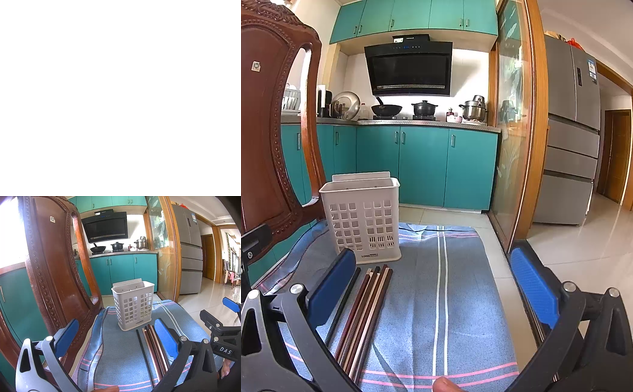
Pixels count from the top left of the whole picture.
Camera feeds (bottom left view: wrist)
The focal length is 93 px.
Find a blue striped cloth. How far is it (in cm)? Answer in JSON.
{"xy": [120, 346], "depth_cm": 25.2}
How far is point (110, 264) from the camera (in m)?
1.51
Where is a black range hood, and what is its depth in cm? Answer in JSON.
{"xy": [105, 226], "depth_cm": 150.3}
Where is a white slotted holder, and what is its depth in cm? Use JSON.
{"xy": [133, 305], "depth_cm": 29.8}
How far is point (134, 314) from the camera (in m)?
0.31
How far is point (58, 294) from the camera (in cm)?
17.6
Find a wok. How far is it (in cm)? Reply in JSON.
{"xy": [98, 249], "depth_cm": 155.9}
